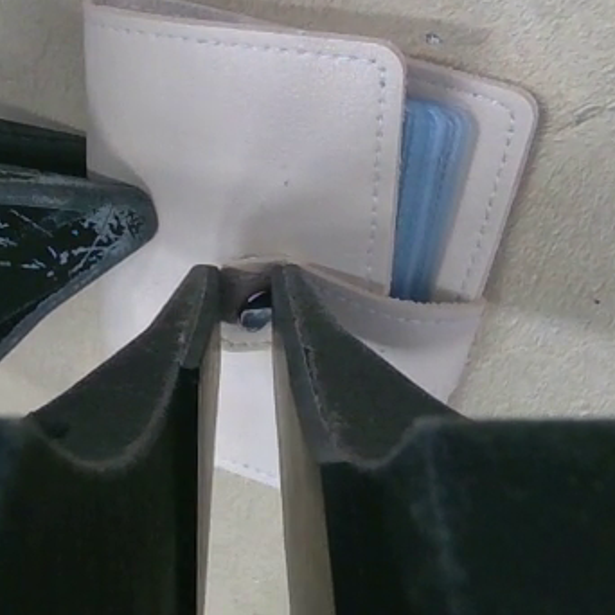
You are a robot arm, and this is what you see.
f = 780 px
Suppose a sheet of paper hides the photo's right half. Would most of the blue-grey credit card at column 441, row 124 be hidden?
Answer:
yes
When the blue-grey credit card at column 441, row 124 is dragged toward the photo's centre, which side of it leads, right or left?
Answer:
left
